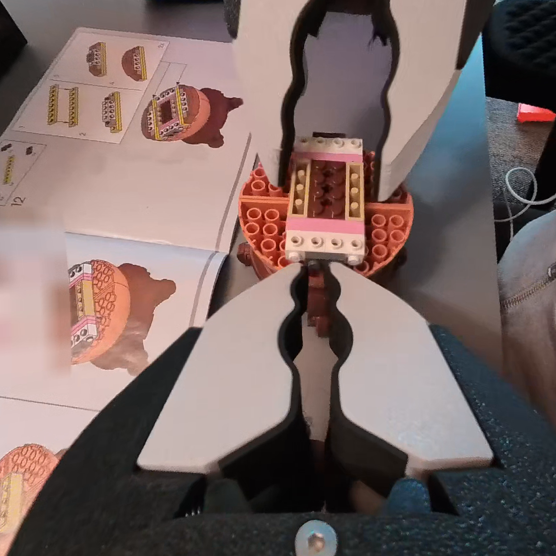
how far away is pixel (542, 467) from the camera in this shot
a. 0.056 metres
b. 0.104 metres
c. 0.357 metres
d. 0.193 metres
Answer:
a
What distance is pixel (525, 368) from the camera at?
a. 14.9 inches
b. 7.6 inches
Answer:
b
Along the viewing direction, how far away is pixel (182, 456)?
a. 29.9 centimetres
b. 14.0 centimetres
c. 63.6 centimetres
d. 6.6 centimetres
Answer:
d
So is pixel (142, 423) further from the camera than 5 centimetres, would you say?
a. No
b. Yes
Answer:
b
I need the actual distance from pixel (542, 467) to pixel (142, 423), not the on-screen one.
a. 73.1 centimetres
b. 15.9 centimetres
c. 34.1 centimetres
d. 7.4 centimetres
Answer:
d
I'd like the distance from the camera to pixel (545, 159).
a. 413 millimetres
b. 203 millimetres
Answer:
a
